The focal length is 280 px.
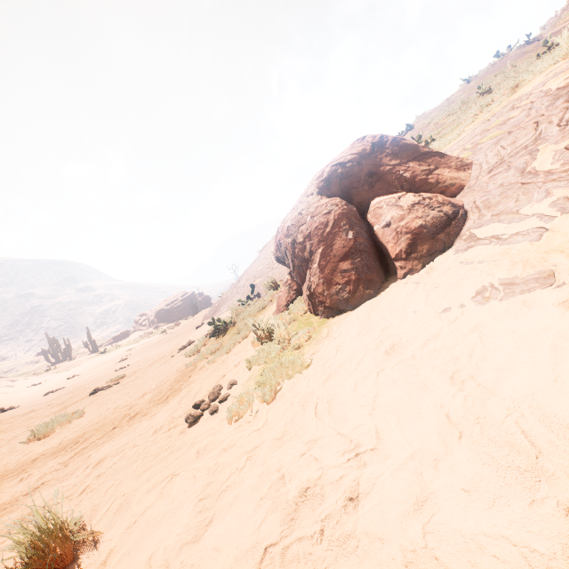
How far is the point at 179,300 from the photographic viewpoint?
53.0 meters

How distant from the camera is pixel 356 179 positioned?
5.10 m

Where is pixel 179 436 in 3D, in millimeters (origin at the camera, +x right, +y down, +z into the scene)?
(-1183, 1712, 3195)

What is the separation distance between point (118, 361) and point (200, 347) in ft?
35.1

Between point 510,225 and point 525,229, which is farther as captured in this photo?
point 510,225

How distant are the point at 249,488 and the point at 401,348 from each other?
165cm

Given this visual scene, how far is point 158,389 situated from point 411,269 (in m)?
5.23

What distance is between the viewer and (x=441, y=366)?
2070 mm

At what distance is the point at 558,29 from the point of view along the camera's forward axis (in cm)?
1143

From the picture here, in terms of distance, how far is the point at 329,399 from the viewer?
2447mm

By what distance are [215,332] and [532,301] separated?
7.47 m

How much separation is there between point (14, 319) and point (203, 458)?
103 m

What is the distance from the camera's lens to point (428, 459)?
4.92 feet

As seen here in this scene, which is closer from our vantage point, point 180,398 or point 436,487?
point 436,487

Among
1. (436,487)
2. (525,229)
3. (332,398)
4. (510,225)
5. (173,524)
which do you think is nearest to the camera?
(436,487)

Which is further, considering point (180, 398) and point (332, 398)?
point (180, 398)

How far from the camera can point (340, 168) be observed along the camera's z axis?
5.13 m

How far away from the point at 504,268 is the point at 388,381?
1.61m

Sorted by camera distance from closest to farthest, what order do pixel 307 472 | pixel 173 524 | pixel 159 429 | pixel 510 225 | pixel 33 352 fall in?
pixel 307 472
pixel 173 524
pixel 510 225
pixel 159 429
pixel 33 352

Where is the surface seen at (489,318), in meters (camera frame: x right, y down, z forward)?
(1.61, 0.27, 2.24)

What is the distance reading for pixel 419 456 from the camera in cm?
153

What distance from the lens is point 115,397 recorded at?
674 cm

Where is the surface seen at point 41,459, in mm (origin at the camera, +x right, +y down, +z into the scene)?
(-3736, 2684, 4371)
